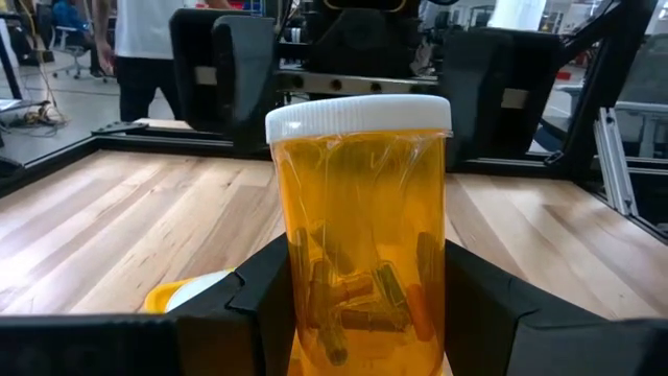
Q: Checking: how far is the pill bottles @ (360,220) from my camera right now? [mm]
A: 75 millimeters
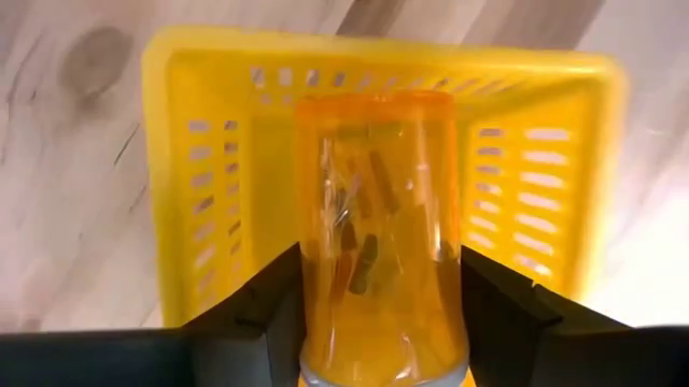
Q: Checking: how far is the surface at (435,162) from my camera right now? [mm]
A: 76 millimeters
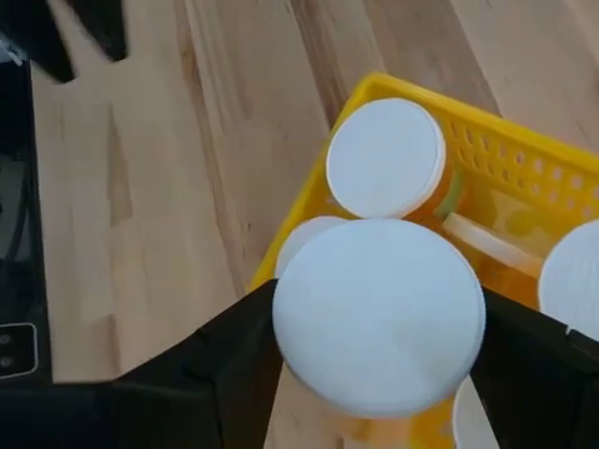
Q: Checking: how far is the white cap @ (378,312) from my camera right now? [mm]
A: 79 millimeters
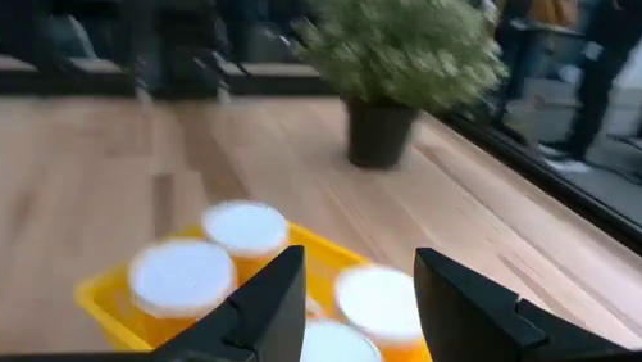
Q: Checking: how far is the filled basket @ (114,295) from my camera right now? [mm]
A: 191 millimeters
